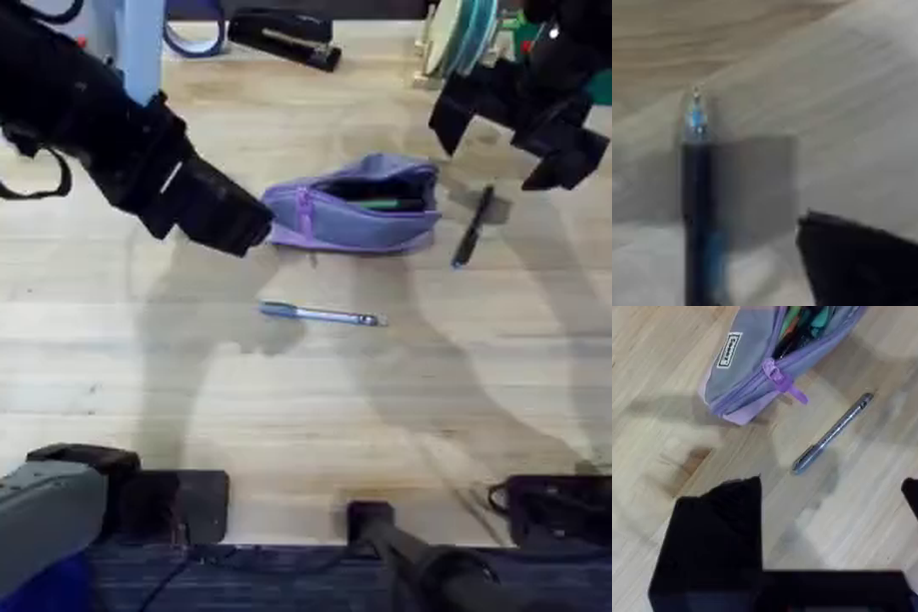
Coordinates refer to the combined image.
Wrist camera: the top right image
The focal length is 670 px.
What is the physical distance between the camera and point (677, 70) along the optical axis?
9.20 inches

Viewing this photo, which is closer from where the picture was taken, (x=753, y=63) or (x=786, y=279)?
(x=753, y=63)

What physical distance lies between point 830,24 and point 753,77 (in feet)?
0.100

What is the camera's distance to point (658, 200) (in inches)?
9.89

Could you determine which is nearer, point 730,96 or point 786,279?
point 730,96

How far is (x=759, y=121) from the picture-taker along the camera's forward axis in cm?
24.4

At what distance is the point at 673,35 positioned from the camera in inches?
9.01

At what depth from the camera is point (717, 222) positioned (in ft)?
0.841

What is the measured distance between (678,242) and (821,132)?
0.068 meters

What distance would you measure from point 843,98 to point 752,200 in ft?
0.164

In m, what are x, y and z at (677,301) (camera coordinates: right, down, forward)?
(-0.036, 0.060, 0.269)

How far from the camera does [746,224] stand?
259mm

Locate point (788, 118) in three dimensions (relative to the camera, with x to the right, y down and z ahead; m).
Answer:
(0.008, -0.012, 0.245)

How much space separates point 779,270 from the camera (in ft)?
0.880

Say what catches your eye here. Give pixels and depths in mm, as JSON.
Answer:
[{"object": "black pen", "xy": [700, 259], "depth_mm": 255}]

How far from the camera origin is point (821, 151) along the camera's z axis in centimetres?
25.1

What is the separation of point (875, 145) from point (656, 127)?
7.9cm
